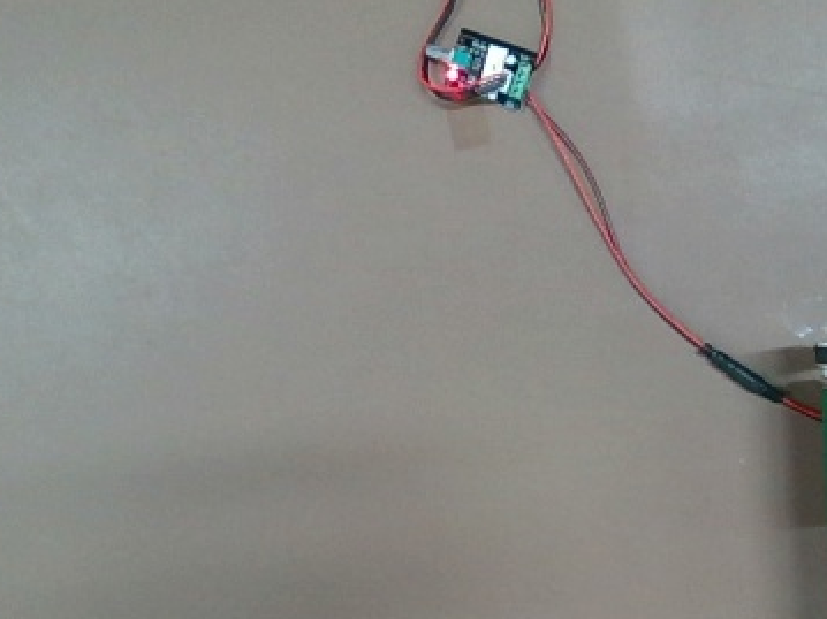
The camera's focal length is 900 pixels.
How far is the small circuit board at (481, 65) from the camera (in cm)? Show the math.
Actual span: about 5.0 cm
Edges: (451, 53), (528, 83)
Span in the image = sqrt((528 - 451)^2 + (83 - 53)^2) = 83 px
Distance from the camera = focal length * actual span / span in the image = 900 * 5.0 / 83 = 54.2 cm
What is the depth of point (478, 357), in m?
0.575
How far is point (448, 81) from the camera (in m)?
0.536
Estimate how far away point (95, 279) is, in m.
0.580
